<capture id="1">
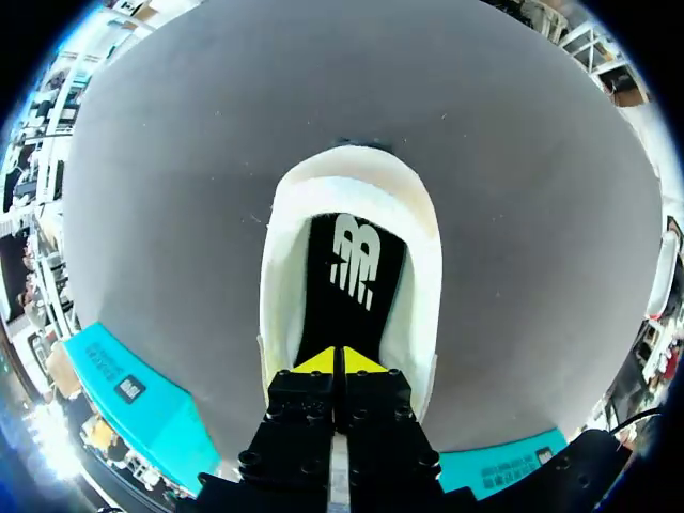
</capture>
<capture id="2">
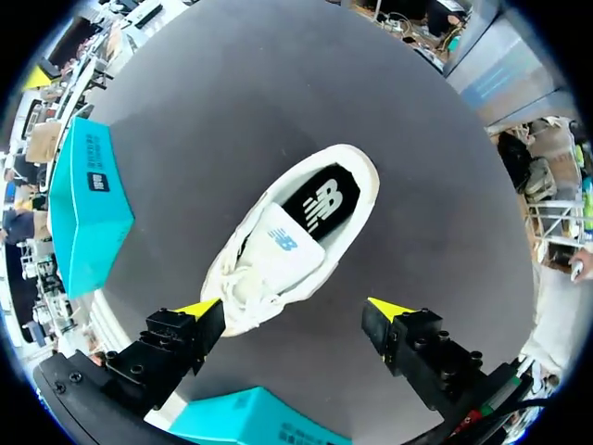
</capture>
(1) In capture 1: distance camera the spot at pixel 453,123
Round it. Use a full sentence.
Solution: Relative to the camera, the spot at pixel 453,123 sits at a depth of 14 centimetres.
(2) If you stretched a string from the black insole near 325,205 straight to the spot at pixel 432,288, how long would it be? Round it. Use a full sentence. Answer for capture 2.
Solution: Measured point to point, the black insole near 325,205 and the spot at pixel 432,288 are 21 centimetres apart.
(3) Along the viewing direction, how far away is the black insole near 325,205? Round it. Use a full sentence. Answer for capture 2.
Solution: The black insole near 325,205 lies at roughly 21 centimetres from the camera.
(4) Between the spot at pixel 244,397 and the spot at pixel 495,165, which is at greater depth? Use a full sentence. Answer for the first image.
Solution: Given the spot at pixel 244,397 and the spot at pixel 495,165, the farther one from the lens is the spot at pixel 244,397.
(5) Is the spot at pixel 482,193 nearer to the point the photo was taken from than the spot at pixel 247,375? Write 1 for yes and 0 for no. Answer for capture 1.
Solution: 1
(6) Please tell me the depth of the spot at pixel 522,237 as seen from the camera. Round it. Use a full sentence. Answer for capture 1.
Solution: Along the camera's viewing axis, the spot at pixel 522,237 is 15 centimetres out.
